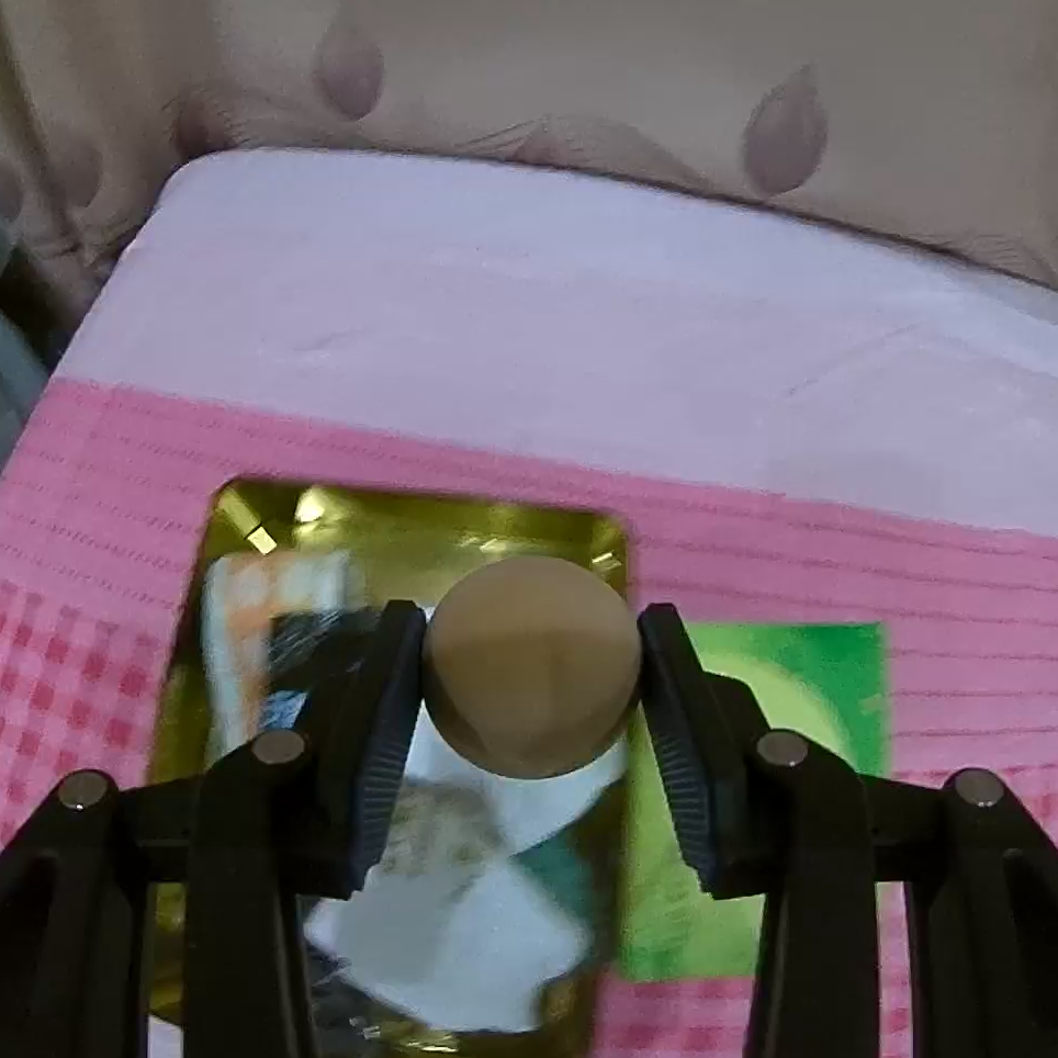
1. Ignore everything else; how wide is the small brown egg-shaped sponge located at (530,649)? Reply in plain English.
Best guess: 36 millimeters.
